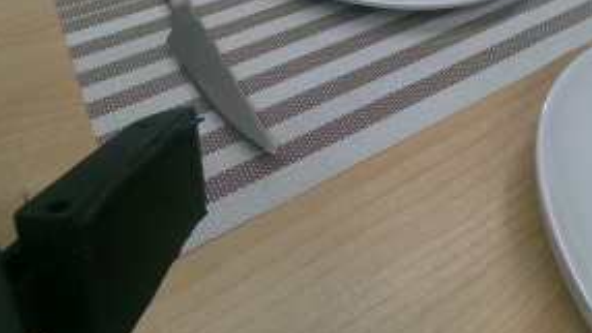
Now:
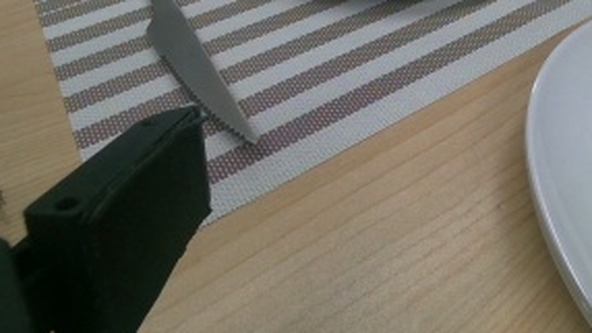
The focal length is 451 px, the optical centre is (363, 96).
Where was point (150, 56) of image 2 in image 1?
[170, 65]
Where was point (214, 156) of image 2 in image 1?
[232, 164]
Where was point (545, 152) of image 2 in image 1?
[555, 170]
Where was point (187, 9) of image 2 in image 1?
[206, 19]
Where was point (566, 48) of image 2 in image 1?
[574, 70]
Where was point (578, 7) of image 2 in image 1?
[585, 29]
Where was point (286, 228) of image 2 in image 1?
[303, 237]
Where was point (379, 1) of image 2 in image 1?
[393, 17]
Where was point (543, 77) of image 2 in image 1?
[553, 97]
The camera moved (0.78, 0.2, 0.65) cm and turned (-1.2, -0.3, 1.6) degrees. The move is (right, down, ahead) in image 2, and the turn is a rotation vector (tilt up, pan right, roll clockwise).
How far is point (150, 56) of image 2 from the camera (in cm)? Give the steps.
Match in image 1: (170, 65)
Lens distortion: small
With the camera's turn undone = (170, 65) rotated by (1.2, 0.3, -1.6) degrees = (172, 61)
Shift in x = 172 - 150 = 22 px
Pixels from centre = 172 - 363 = -191 px
Depth = (focal length · move right - pixels from centre · move ahead) / shift = (451 · 0.78 - (-191) · 0.65) / 22 = (351.78 - (-124.15)) / 22 = 475.93 / 22 = 21.6 cm
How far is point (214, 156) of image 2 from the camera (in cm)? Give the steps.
Match in image 1: (232, 164)
Lens distortion: small
With the camera's turn undone = (232, 164) rotated by (1.2, 0.3, -1.6) degrees = (237, 158)
Shift in x = 237 - 214 = 23 px
Pixels from centre = 237 - 363 = -126 px
Depth = (focal length · move right - pixels from centre · move ahead) / shift = (451 · 0.78 - (-126) · 0.65) / 23 = (351.78 - (-81.9)) / 23 = 433.68 / 23 = 18.9 cm
